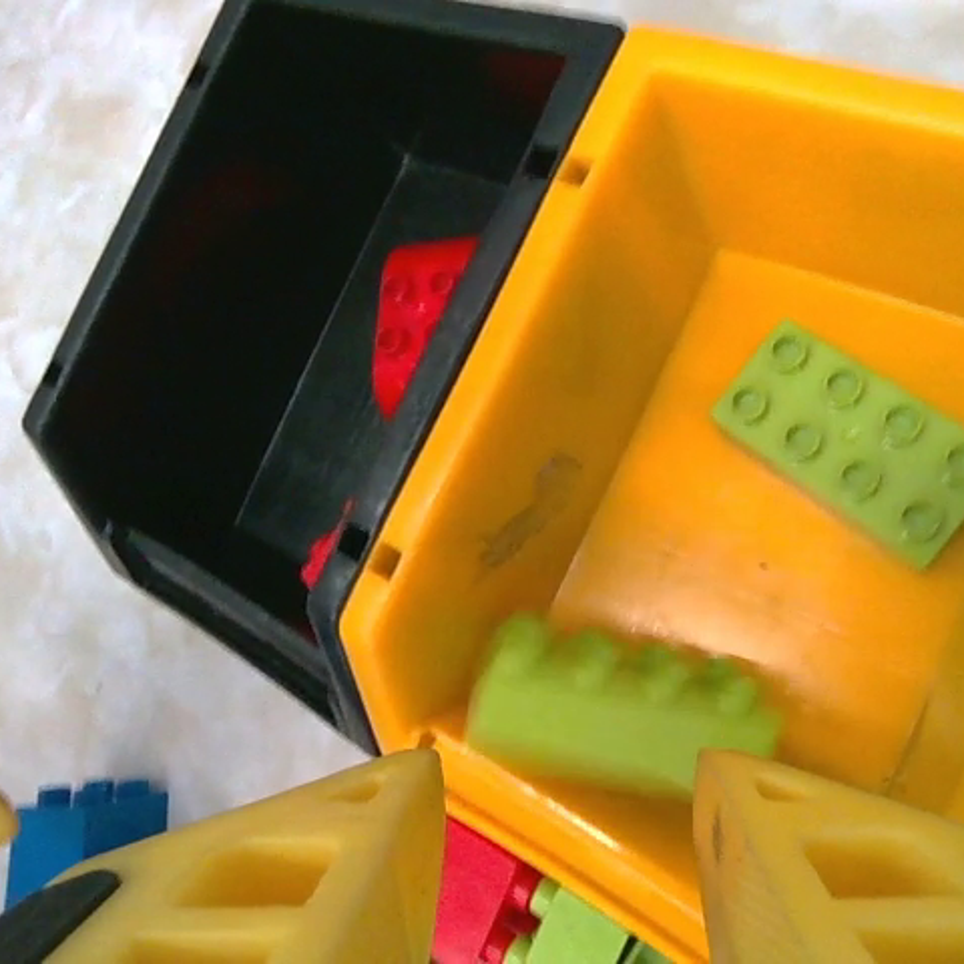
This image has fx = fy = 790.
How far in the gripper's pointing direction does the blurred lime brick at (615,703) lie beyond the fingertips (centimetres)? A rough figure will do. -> 7 centimetres.
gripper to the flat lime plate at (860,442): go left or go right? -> Right.
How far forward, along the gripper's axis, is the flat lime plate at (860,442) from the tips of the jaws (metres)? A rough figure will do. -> 0.10 metres.
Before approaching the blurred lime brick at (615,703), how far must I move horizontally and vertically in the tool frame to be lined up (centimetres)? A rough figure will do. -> The gripper should go 1 centimetre right and 5 centimetres down.
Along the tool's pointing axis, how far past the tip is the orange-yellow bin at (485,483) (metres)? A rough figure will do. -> 0.08 metres.
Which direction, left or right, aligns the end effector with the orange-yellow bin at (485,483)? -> Left.
